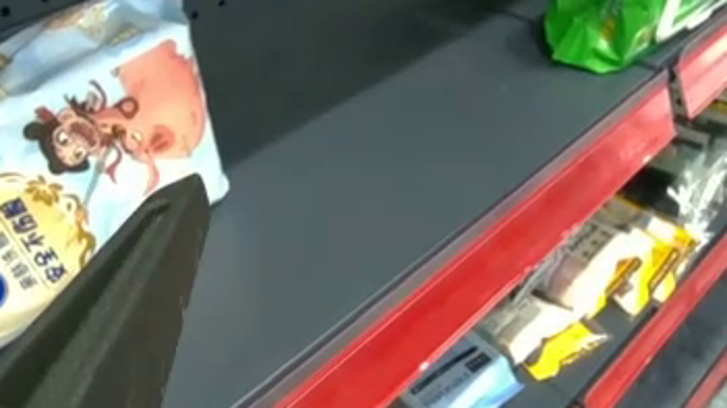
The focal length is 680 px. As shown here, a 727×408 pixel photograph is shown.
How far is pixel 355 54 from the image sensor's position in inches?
20.21

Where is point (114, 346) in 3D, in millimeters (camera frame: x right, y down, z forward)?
(-33, 19, 92)

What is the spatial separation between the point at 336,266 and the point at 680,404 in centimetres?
98.6

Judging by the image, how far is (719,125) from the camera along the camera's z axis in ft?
3.214

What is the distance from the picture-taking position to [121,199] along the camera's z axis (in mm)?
332

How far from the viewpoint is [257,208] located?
388 millimetres

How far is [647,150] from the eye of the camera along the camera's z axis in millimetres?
447

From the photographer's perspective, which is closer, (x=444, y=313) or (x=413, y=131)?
(x=444, y=313)

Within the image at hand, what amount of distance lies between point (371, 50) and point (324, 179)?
0.156m

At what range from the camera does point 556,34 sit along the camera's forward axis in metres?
0.473

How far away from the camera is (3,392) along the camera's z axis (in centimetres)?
8.4

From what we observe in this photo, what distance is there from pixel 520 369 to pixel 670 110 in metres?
0.399

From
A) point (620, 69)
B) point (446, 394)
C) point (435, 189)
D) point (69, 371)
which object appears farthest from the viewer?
point (446, 394)

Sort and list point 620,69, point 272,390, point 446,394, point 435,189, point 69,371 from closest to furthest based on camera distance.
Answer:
point 69,371
point 272,390
point 435,189
point 620,69
point 446,394

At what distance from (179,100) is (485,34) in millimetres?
274

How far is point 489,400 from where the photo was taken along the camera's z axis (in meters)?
0.715

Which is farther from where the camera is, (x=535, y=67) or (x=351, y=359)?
(x=535, y=67)

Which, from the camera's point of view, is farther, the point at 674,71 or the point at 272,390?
the point at 674,71

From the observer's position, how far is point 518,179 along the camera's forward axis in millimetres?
379

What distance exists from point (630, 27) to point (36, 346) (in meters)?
0.429

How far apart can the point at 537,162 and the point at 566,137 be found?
32 millimetres

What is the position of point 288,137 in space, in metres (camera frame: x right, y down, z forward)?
(-0.046, -0.042, 0.440)

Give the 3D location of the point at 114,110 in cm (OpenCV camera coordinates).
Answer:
(-11.0, -4.1, 31.4)
